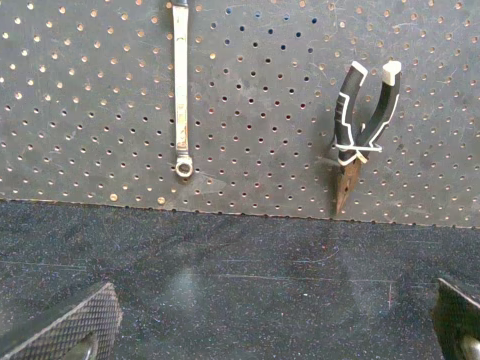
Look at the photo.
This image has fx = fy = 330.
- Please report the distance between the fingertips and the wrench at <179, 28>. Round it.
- 0.27 metres
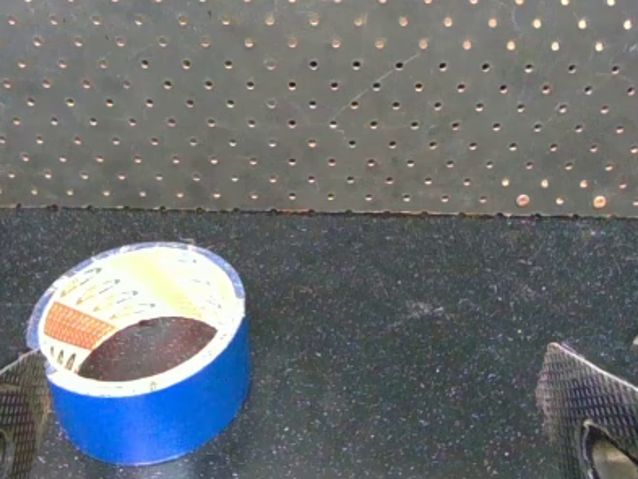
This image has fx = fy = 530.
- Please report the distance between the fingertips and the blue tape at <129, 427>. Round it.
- 0.14 metres
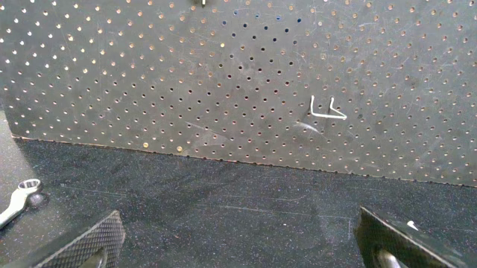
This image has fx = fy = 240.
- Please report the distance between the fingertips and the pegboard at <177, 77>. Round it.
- 0.27 metres
